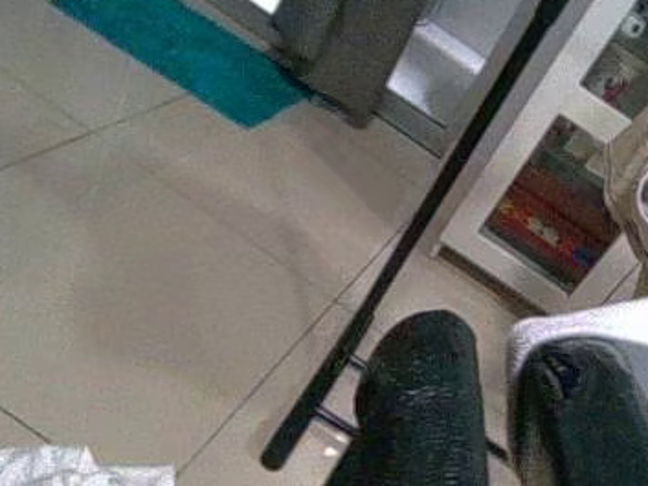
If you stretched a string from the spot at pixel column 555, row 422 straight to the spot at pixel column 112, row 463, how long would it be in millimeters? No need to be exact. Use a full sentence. The actual distance between the spot at pixel column 555, row 422 and the spot at pixel column 112, row 463 is close to 922 mm.
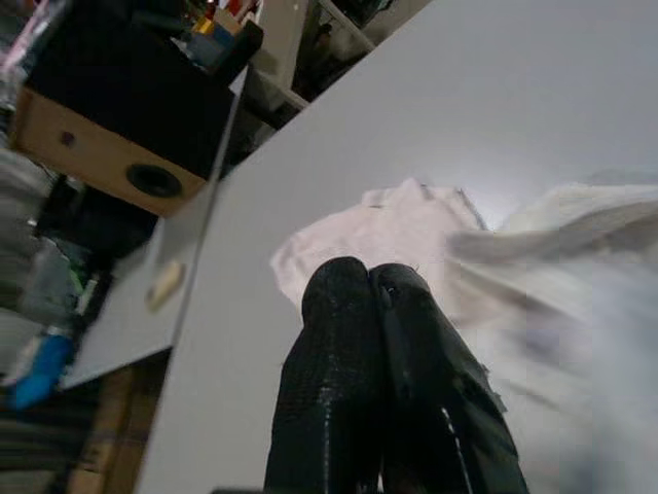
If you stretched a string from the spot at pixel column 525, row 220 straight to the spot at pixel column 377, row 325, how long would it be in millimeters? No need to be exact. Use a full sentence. The actual distance between the spot at pixel column 525, row 220 and the spot at pixel column 377, row 325 is close to 240 mm.
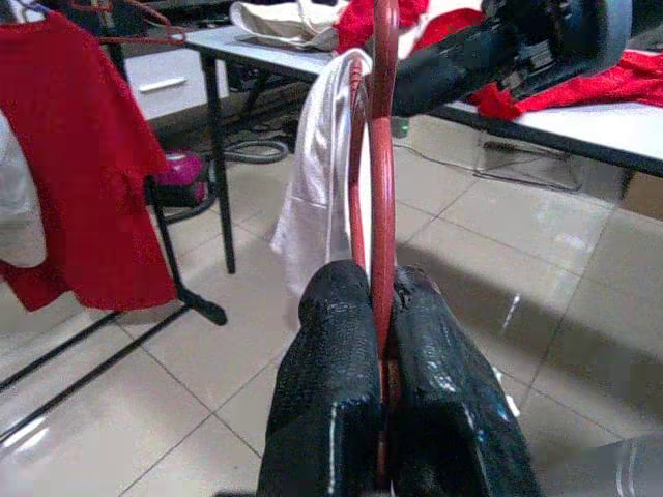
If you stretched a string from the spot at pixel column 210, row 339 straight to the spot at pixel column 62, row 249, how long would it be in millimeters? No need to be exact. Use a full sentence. The actual distance between the spot at pixel column 210, row 339 and the spot at pixel column 62, row 249 is close to 398 mm.
